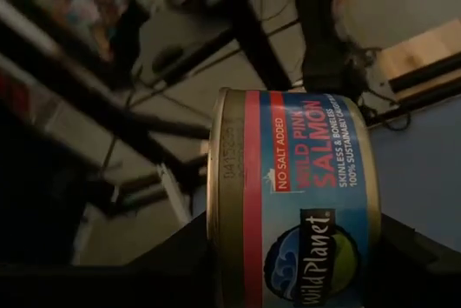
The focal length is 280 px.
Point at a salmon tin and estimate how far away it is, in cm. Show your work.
Location: (291, 204)
Edge pixels: (207, 200), (378, 200)
Span in the image = 378 - 207 = 171 px
True span ≈ 4.6 cm
Depth = focal length × true span / span in the image = 280 × 4.6 / 171 = 7.5 cm
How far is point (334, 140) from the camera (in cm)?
8.1
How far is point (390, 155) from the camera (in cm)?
47.1
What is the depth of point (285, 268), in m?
0.075
